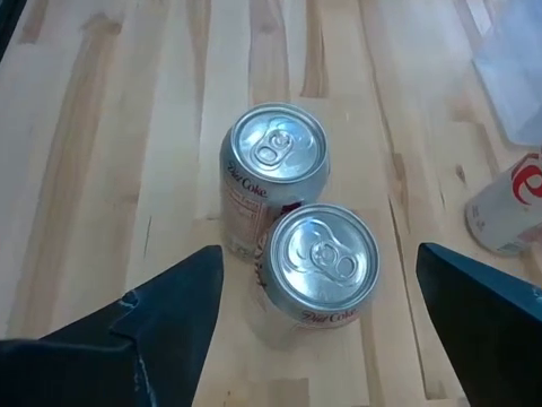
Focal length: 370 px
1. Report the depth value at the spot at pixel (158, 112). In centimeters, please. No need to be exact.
About 36 cm from the camera.
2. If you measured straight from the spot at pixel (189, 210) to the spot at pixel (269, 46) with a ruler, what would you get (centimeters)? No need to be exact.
Just about 22 cm.
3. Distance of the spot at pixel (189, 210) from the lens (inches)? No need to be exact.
I'd say 12 in.
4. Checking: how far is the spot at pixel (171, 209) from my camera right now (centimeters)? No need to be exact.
It's 31 cm away.
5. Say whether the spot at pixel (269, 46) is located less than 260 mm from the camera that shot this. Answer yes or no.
No.
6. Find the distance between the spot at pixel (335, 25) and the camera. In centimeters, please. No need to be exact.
It's roughly 45 cm from the lens.
